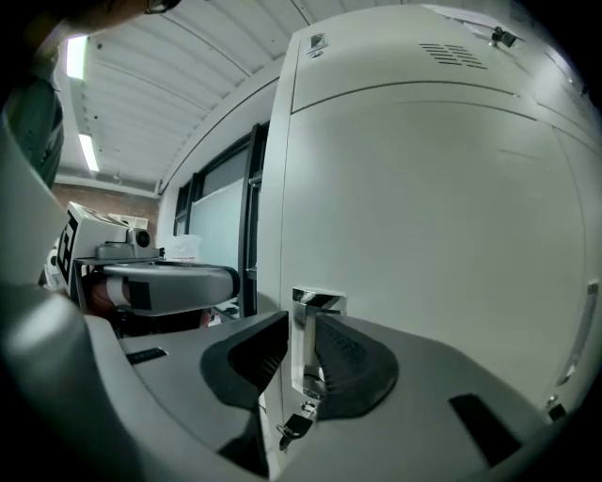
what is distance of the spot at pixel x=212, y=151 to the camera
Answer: 62.2 inches
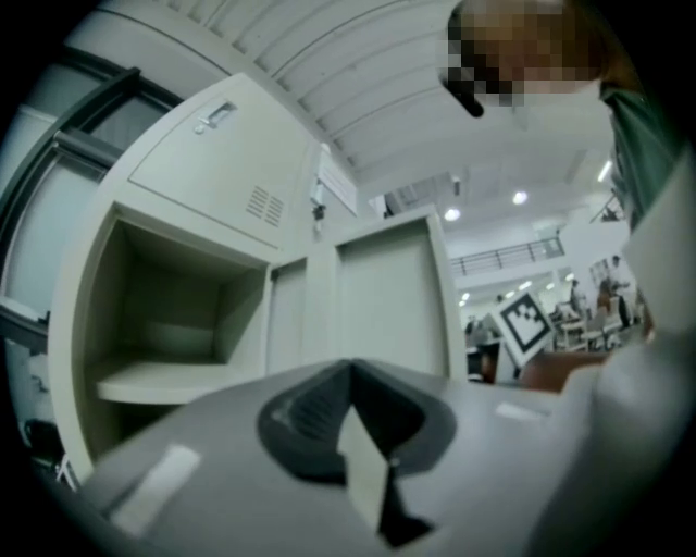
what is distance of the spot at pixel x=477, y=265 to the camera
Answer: 192.4 inches
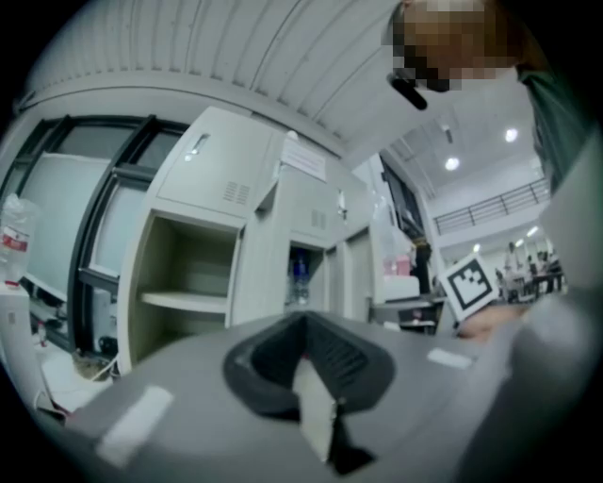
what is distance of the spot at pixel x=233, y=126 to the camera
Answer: 16.0 inches
